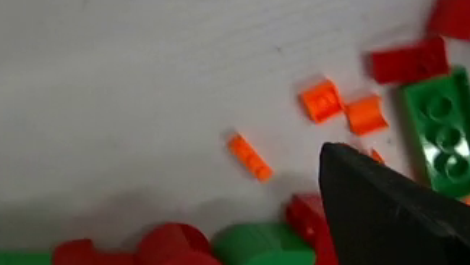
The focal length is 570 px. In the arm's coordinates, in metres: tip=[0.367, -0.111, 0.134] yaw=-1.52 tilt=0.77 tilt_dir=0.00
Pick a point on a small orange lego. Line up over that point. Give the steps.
Small orange lego: at (240, 146)
Where the gripper would land: (144, 96)
Gap right in the picture ~ 0.046 m
Gap up in the picture ~ -0.023 m
Picture right, in the arm's axes = (cos(yaw), sin(yaw)) = (cos(-1.52), sin(-1.52)) = (0.051, -0.999)
Picture up, in the arm's axes = (-sin(yaw), cos(yaw)) = (0.999, 0.051)
Move = gap right * picture right + gap up * picture up = 0.046 * (0.051, -0.999) + (-0.023) * (0.999, 0.051) = (-0.021, -0.047) m
Target = tip + move = (0.367, -0.111) + (-0.021, -0.047) = (0.346, -0.158) m
Length of the move = sqrt((-0.021)**2 + (-0.047)**2) = 0.051 m
Lined up already (within 0.02 m)? 0.051 >= 0.02, so no
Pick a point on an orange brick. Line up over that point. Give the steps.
Orange brick: at (320, 100)
Where the gripper would land: (144, 96)
Gap right in the picture ~ 0.083 m
Gap up in the picture ~ -0.002 m
Picture right, in the arm's axes = (cos(yaw), sin(yaw)) = (cos(-1.52), sin(-1.52)) = (0.051, -0.999)
Picture up, in the arm's axes = (-sin(yaw), cos(yaw)) = (0.999, 0.051)
Move = gap right * picture right + gap up * picture up = 0.083 * (0.051, -0.999) + (-0.002) * (0.999, 0.051) = (0.002, -0.083) m
Target = tip + move = (0.367, -0.111) + (0.002, -0.083) = (0.369, -0.194) m
Length of the move = sqrt(0.002**2 + (-0.083)**2) = 0.083 m
Lined up already (within 0.02 m)? 0.083 >= 0.02, so no
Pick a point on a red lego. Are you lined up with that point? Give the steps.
Red lego: at (423, 60)
Where the gripper would land: (144, 96)
Gap right in the picture ~ 0.129 m
Gap up in the picture ~ 0.017 m
Picture right, in the arm's axes = (cos(yaw), sin(yaw)) = (cos(-1.52), sin(-1.52)) = (0.051, -0.999)
Picture up, in the arm's axes = (-sin(yaw), cos(yaw)) = (0.999, 0.051)
Move = gap right * picture right + gap up * picture up = 0.129 * (0.051, -0.999) + 0.017 * (0.999, 0.051) = (0.024, -0.128) m
Target = tip + move = (0.367, -0.111) + (0.024, -0.128) = (0.391, -0.239) m
Length of the move = sqrt(0.024**2 + (-0.128)**2) = 0.130 m
Lined up (within 0.02 m)? 0.130 >= 0.02, so no
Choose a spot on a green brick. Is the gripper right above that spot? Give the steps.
Green brick: at (443, 118)
Where the gripper would land: (144, 96)
Gap right in the picture ~ 0.144 m
Gap up in the picture ~ -0.011 m
Picture right, in the arm's axes = (cos(yaw), sin(yaw)) = (cos(-1.52), sin(-1.52)) = (0.051, -0.999)
Picture up, in the arm's axes = (-sin(yaw), cos(yaw)) = (0.999, 0.051)
Move = gap right * picture right + gap up * picture up = 0.144 * (0.051, -0.999) + (-0.011) * (0.999, 0.051) = (-0.004, -0.144) m
Target = tip + move = (0.367, -0.111) + (-0.004, -0.144) = (0.363, -0.255) m
Length of the move = sqrt((-0.004)**2 + (-0.144)**2) = 0.144 m
Lined up (within 0.02 m)? 0.144 >= 0.02, so no
